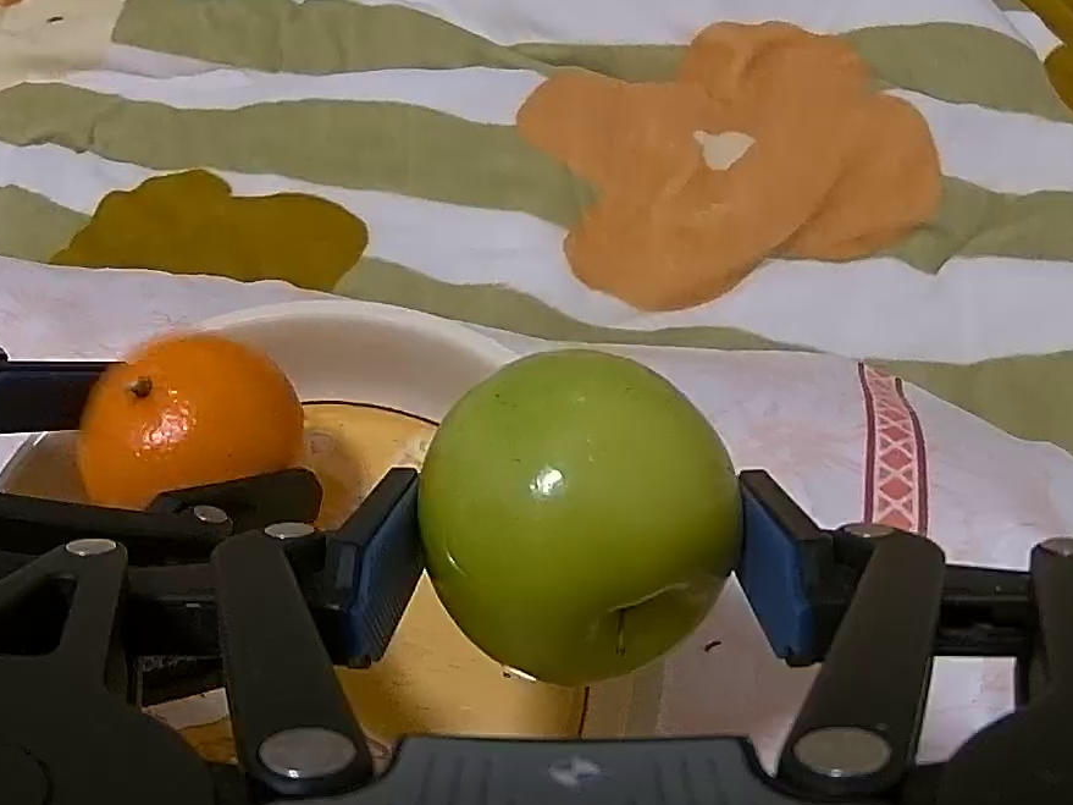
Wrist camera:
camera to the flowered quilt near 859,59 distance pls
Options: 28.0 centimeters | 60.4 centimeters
60.4 centimeters

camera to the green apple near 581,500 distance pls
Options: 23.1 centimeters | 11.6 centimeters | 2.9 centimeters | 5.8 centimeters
11.6 centimeters

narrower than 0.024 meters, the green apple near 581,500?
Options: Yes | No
No

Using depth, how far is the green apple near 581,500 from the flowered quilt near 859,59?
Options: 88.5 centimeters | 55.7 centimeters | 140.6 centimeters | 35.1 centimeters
55.7 centimeters

